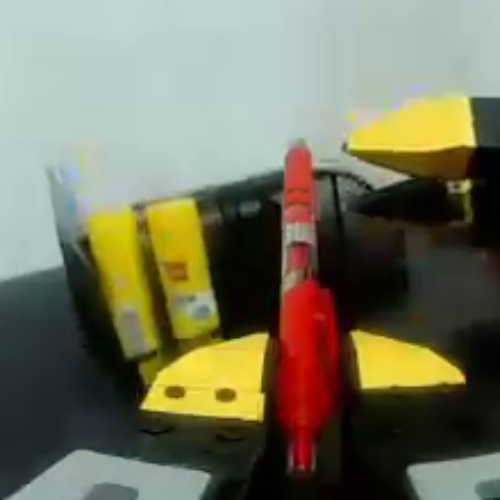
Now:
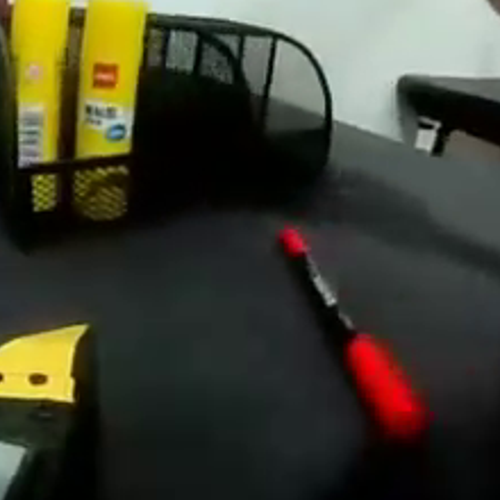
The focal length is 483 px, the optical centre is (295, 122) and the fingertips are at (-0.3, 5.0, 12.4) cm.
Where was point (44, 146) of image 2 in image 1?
[145, 336]
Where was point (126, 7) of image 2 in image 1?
[180, 212]
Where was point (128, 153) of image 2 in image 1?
[217, 326]
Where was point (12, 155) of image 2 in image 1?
[120, 350]
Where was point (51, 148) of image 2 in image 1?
[151, 336]
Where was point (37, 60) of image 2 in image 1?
[119, 271]
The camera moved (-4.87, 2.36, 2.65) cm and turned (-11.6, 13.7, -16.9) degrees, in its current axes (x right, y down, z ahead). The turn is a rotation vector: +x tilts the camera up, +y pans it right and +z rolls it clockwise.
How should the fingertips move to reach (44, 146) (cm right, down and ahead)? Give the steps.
Same point in image 1: (145, 336)
Lens distortion: large, but it has little effect on this depth
Without the rotation = (145, 336) rotated by (11.6, -13.7, 16.9) degrees = (-27, 175)
Shift in x = -27 - 44 = -71 px
Pixels from centre = -27 - 295 = -322 px
Depth = (focal length * move right - pixels from centre * move ahead) / shift = (483 * (-4.87) - (-322) * 2.65) / (-71) = (-2352.21 - (-853.3)) / (-71) = -1498.91 / (-71) = 21.1 cm
Right of the camera: about -12.1 cm
Down from the camera: about 1.2 cm
From the fingertips = (right, down, depth) - fingertips = (-12.1, 1.2, 21.1) - (-0.3, 5.0, 12.4) = (-11.8, -3.8, 8.7) cm
Between the fingers? no
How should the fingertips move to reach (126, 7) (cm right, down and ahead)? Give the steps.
Same point in image 1: (180, 212)
Lens distortion: large, but it has little effect on this depth
Without the rotation = (180, 212) rotated by (11.6, -13.7, 16.9) degrees = (42, 60)
Shift in x = 42 - 126 = -84 px
Pixels from centre = 42 - 295 = -253 px
Depth = (focal length * move right - pixels from centre * move ahead) / shift = (483 * (-4.87) - (-253) * 2.65) / (-84) = (-2352.21 - (-670.45)) / (-84) = -1681.76 / (-84) = 20.0 cm
Right of the camera: about -7.5 cm
Down from the camera: about -5.1 cm
From the fingertips = (right, down, depth) - fingertips = (-7.5, -5.1, 20.0) - (-0.3, 5.0, 12.4) = (-7.2, -10.1, 7.6) cm
Between the fingers? no
